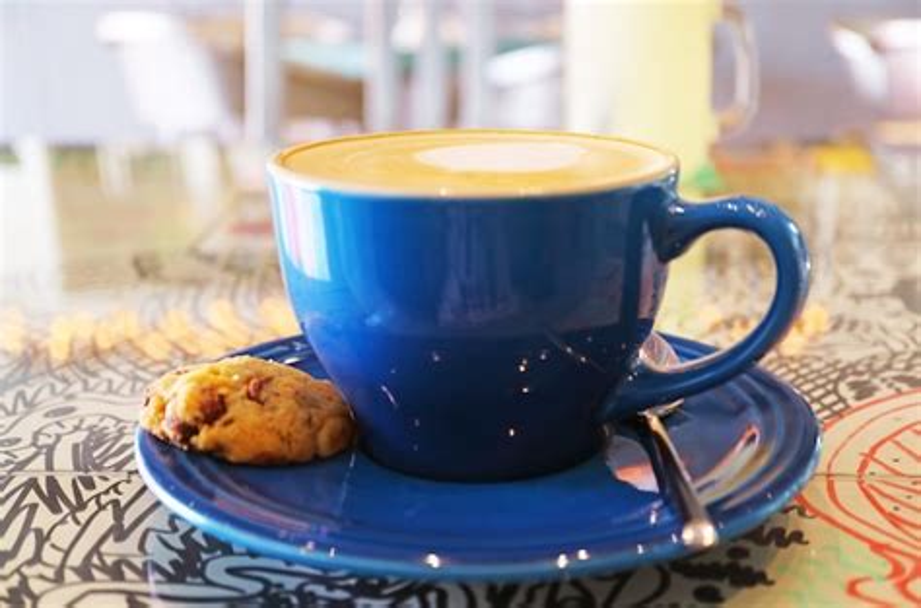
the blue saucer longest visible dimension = 14.4 cm
